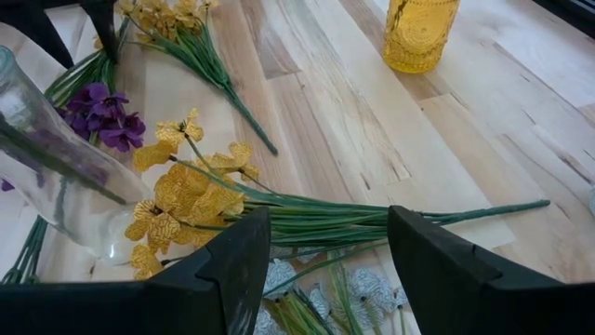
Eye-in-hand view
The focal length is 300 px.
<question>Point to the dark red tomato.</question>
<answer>dark red tomato not found</answer>
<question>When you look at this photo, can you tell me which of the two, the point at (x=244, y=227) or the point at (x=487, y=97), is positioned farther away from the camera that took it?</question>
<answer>point at (x=487, y=97)</answer>
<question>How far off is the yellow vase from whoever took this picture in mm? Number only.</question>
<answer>294</answer>
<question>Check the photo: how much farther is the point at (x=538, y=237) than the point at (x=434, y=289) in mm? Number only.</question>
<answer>139</answer>
